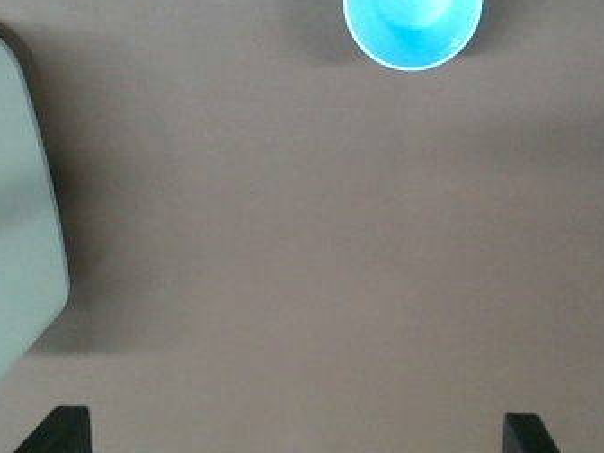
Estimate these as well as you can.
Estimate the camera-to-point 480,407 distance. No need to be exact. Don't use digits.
fifty-eight centimetres
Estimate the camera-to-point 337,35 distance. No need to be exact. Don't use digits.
forty-eight centimetres
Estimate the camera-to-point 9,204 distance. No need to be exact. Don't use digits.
forty-eight centimetres
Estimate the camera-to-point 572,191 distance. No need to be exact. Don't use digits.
forty-nine centimetres
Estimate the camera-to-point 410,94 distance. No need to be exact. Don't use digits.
forty-eight centimetres
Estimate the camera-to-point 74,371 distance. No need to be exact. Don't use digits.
sixty-three centimetres
